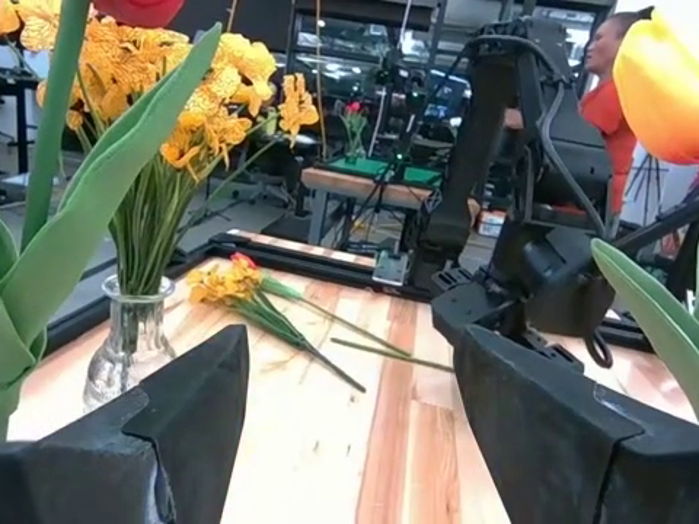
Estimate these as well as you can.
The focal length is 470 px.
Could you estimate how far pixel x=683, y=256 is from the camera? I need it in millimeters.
715 mm
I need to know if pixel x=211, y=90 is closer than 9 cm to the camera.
no
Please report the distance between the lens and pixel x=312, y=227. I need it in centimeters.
215.2 cm
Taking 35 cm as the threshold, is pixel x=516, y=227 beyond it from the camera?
yes
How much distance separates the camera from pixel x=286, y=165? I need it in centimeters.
488.8 cm
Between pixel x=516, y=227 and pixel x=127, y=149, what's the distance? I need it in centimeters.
39.5 cm
